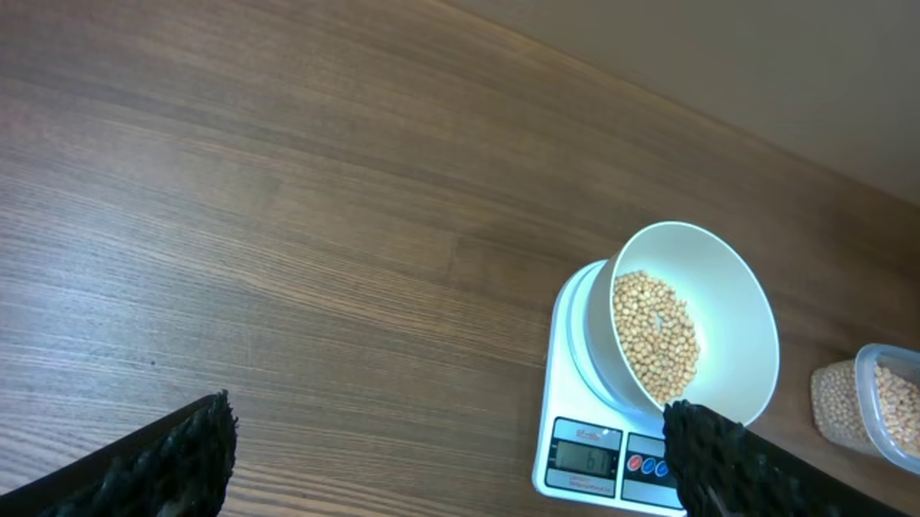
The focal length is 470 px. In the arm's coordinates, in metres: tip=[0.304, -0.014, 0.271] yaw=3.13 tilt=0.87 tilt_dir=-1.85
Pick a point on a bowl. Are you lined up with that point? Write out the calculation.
Bowl: at (672, 250)
Where the gripper would land if it went straight down: (344, 434)
Offset right in the picture: about 0.263 m
Offset up in the picture: about 0.155 m
Picture right, in the arm's axes = (cos(yaw), sin(yaw)) = (cos(3.13), sin(3.13)) = (-1.000, 0.012)
Picture up, in the arm's axes = (-sin(yaw), cos(yaw)) = (-0.012, -1.000)
Move = offset right * picture right + offset up * picture up = 0.263 * (-1.000, 0.012) + 0.155 * (-0.012, -1.000) = (-0.265, -0.152) m
Goal = tip + move = (0.304, -0.014) + (-0.265, -0.152) = (0.039, -0.166) m
Distance to move = sqrt((-0.265)^2 + (-0.152)^2) = 0.305 m
Lined up (within 0.02 m)? 0.305 >= 0.02, so no
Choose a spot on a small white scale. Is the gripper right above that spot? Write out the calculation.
Small white scale: at (598, 464)
Where the gripper would land if it went straight down: (344, 434)
Offset right in the picture: about 0.208 m
Offset up in the picture: about -0.022 m
Picture right, in the arm's axes = (cos(yaw), sin(yaw)) = (cos(3.13), sin(3.13)) = (-1.000, 0.012)
Picture up, in the arm's axes = (-sin(yaw), cos(yaw)) = (-0.012, -1.000)
Move = offset right * picture right + offset up * picture up = 0.208 * (-1.000, 0.012) + (-0.022) * (-0.012, -1.000) = (-0.208, 0.024) m
Goal = tip + move = (0.304, -0.014) + (-0.208, 0.024) = (0.096, 0.010) m
Distance to move = sqrt((-0.208)^2 + 0.024^2) = 0.209 m
Lined up (within 0.02 m)? 0.209 >= 0.02, so no
